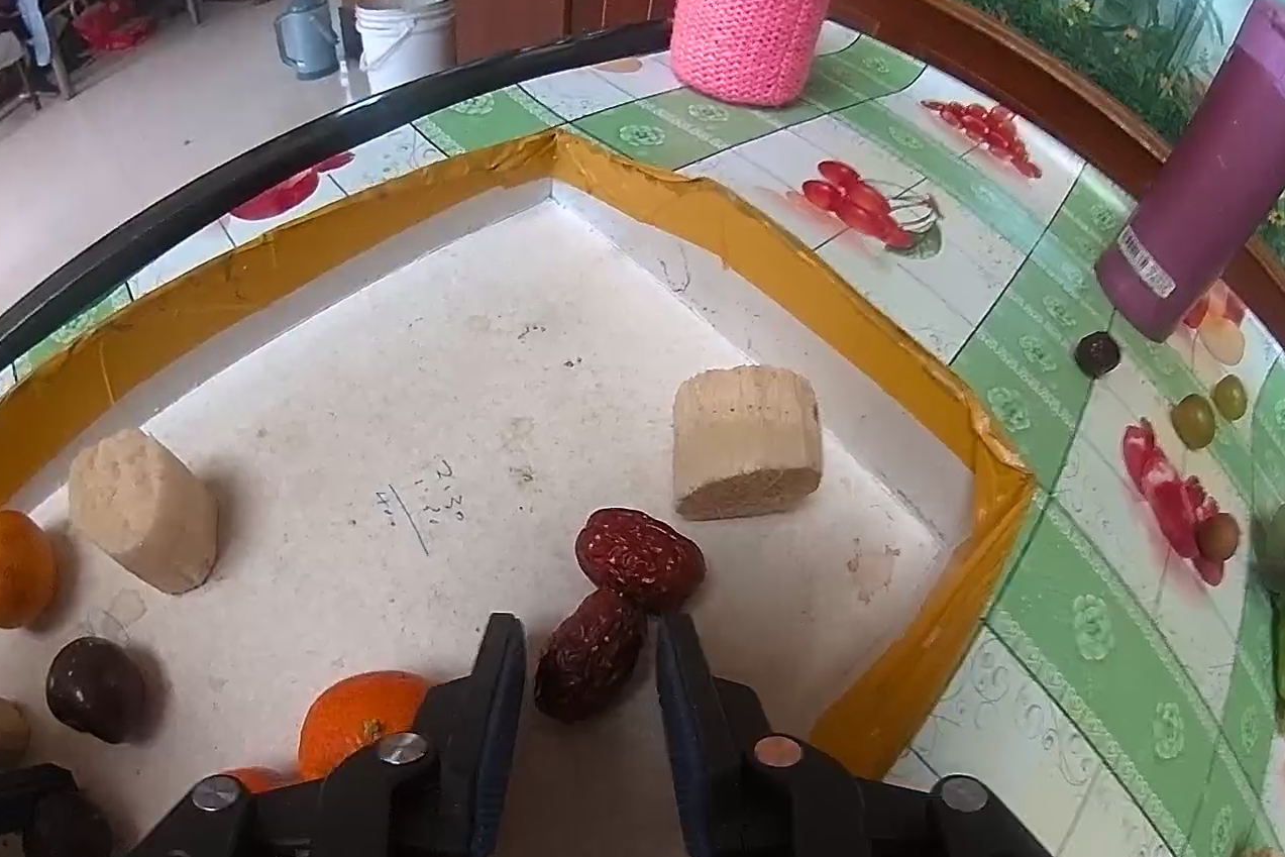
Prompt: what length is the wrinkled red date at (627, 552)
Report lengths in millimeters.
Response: 28 millimeters

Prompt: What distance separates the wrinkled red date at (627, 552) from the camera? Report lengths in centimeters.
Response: 13.4 centimeters

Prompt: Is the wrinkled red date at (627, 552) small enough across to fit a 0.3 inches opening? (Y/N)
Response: N

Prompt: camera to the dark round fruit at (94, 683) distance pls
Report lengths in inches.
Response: 4.0 inches

